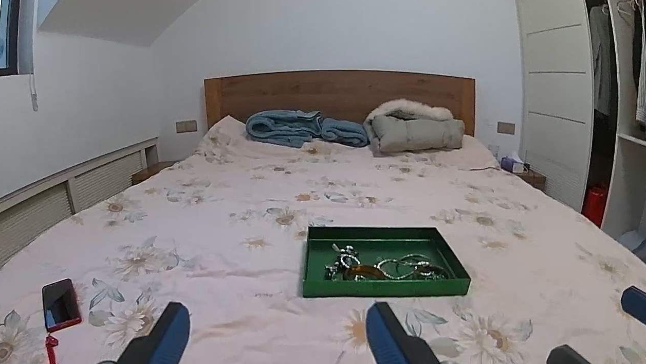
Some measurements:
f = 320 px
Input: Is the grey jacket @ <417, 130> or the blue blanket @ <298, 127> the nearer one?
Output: The grey jacket.
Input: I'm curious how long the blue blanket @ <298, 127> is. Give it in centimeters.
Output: 41.6cm.
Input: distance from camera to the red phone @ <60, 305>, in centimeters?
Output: 49.8cm.
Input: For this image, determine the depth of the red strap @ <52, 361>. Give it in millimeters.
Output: 370mm.
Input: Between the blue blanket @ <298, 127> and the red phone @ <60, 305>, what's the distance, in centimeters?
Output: 149.7cm.
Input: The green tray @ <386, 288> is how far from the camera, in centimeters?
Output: 49.6cm.
